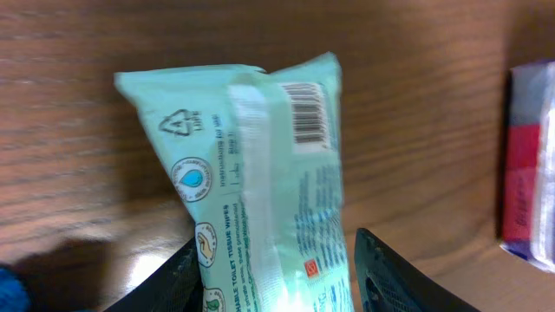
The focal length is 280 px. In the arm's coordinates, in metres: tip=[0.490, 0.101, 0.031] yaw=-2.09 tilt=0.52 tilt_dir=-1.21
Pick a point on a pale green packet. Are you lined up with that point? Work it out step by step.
Pale green packet: at (241, 124)
Where the gripper would land: (274, 258)
Error right in the image ≈ -0.013 m
Error up in the image ≈ 0.045 m
Image right, in the arm's axes = (cos(yaw), sin(yaw)) = (cos(-2.09), sin(-2.09)) = (-0.496, -0.868)
Image up, in the arm's axes = (-sin(yaw), cos(yaw)) = (0.868, -0.496)
Move = error right × image right + error up × image up = -0.013 × (-0.496, -0.868) + 0.045 × (0.868, -0.496) = (0.046, -0.011) m
New position = tip + move = (0.490, 0.101) + (0.046, -0.011) = (0.536, 0.090) m
Distance to move = √(0.046² + (-0.011)²) = 0.047 m
Lined up (within 0.02 m)? 0.047 ≥ 0.02, so no
